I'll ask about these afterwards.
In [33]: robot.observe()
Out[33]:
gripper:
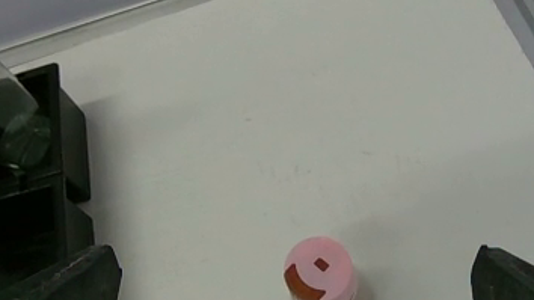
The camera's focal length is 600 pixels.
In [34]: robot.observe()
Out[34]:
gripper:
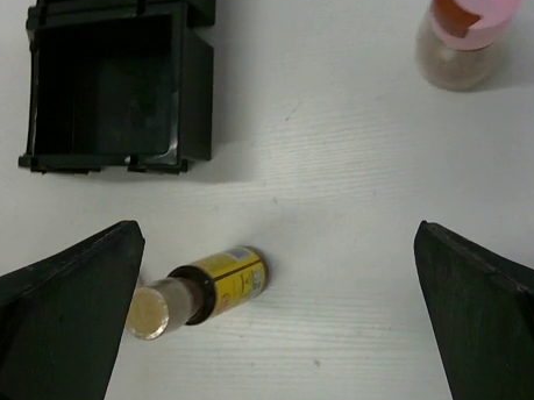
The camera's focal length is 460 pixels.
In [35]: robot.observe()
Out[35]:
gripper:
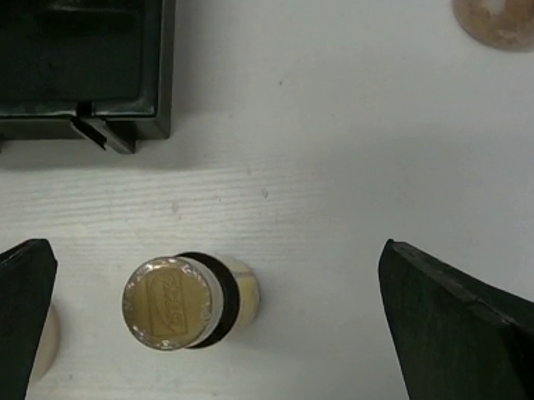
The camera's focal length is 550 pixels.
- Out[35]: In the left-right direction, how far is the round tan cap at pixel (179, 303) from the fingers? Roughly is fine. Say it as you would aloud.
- left by one centimetre
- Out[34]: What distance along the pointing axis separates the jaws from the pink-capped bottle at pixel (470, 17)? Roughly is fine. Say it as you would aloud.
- fourteen centimetres
